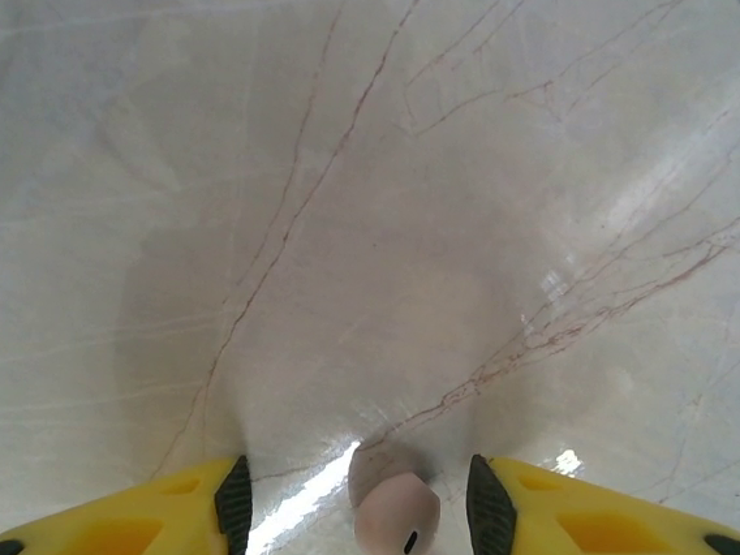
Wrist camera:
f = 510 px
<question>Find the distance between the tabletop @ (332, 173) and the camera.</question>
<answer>Roughly 76mm.</answer>
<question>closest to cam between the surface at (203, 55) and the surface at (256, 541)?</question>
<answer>It's the surface at (203, 55).</answer>
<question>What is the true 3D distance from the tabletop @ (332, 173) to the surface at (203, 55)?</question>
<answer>roughly 23mm</answer>
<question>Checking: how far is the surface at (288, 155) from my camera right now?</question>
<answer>I'd estimate 74mm.</answer>
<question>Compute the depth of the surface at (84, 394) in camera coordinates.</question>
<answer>Estimated at 82mm.</answer>
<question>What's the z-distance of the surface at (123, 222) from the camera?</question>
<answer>It's 74mm away.</answer>
